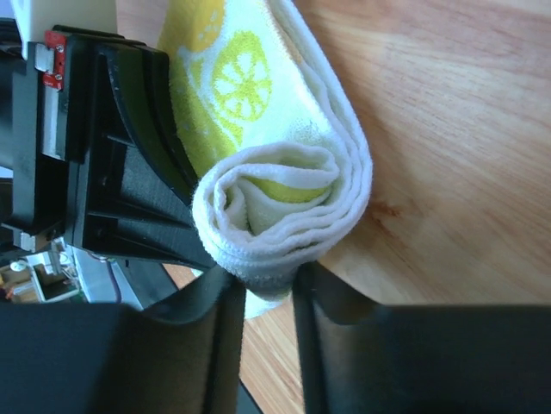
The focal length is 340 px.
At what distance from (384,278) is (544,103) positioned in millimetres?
76

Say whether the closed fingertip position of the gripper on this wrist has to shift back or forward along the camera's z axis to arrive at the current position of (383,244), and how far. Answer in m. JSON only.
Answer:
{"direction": "back", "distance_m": 0.024}

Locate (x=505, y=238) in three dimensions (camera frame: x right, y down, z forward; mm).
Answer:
(66, 9, 93)

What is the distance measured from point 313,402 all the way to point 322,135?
0.262 ft

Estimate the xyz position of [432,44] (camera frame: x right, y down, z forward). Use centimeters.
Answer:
(4.6, -4.6, 9.4)

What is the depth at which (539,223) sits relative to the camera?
0.086m

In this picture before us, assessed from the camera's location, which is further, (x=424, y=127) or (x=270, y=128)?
(x=270, y=128)

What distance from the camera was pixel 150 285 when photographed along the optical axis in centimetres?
37.5

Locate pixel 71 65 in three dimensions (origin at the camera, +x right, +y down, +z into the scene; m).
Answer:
(-0.075, -0.052, 0.123)

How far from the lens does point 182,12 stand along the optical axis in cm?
15.2

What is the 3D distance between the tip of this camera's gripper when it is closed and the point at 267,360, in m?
0.109

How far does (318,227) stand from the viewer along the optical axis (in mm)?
107

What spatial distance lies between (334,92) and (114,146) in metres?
0.106

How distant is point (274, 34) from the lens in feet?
0.392

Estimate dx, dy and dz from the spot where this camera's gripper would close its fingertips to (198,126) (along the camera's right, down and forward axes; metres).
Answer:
(-0.036, -0.060, 0.017)

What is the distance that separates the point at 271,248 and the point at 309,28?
0.085 meters

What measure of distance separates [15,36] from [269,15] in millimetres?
113

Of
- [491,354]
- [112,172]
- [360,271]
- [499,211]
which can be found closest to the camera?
[491,354]

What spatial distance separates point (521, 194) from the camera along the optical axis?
8.7 centimetres

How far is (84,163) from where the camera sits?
14.7cm

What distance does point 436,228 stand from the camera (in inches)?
4.23

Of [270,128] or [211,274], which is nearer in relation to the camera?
[211,274]

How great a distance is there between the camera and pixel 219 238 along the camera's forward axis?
10.0cm

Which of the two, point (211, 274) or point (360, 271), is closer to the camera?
point (211, 274)

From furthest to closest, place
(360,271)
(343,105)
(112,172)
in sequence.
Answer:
(112,172)
(360,271)
(343,105)

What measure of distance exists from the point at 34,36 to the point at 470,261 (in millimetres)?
170

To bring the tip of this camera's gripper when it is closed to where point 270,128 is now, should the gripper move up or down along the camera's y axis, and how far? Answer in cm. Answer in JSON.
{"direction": "up", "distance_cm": 5.1}
